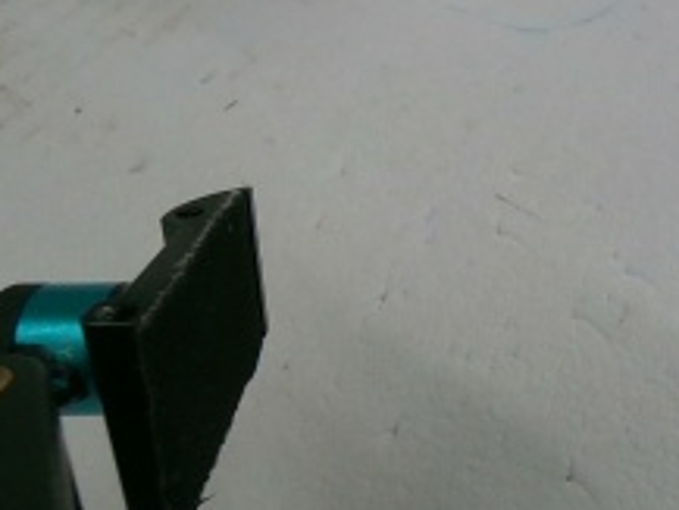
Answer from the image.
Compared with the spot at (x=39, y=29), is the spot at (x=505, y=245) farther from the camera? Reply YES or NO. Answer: NO
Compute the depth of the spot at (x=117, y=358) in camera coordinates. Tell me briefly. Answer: I'd say 76 millimetres.
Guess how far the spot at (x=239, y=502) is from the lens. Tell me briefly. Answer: The spot at (x=239, y=502) sits about 139 millimetres away.
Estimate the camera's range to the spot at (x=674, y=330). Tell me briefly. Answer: Roughly 151 millimetres from the viewpoint.
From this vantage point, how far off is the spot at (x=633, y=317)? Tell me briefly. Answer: 154 millimetres or so.
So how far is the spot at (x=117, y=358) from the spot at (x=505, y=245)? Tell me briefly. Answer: Just about 115 millimetres.
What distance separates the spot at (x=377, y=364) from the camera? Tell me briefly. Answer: Roughly 154 millimetres.
